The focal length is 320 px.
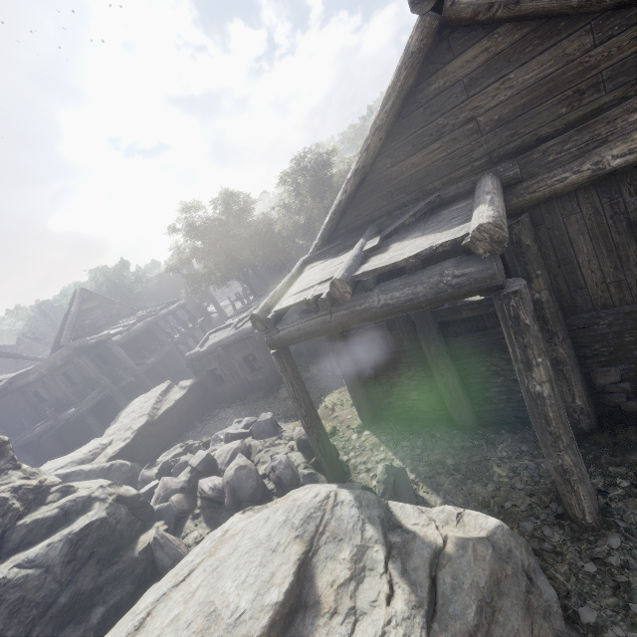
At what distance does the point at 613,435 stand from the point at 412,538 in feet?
14.4

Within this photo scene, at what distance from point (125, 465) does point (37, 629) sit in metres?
6.43

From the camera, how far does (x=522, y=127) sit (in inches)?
195

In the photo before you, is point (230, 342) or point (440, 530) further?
point (230, 342)

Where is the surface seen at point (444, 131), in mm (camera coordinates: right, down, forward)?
(2148, -3184, 5434)

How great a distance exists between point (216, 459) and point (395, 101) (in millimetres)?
9251

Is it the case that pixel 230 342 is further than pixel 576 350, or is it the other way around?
pixel 230 342

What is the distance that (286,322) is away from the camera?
6.32 m

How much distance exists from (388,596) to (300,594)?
112cm

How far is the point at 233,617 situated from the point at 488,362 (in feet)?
19.9

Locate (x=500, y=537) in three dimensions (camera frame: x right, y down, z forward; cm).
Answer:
(239, 288, 418)

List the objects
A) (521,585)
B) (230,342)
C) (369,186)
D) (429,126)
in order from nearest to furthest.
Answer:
(521,585), (429,126), (369,186), (230,342)

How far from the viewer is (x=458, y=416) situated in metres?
7.28

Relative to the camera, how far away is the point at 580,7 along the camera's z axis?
4016 mm

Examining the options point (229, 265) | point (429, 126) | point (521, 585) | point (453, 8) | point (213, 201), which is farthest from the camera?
point (213, 201)

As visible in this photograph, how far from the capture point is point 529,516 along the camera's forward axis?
16.9 feet

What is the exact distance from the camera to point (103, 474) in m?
10.5

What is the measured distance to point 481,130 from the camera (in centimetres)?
521

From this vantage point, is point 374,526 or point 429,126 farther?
point 429,126

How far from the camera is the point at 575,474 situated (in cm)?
441

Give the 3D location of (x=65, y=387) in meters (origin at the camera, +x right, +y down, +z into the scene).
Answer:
(-15.11, 4.13, 19.00)

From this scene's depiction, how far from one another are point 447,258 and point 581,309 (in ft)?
7.80

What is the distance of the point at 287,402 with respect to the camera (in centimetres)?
1273
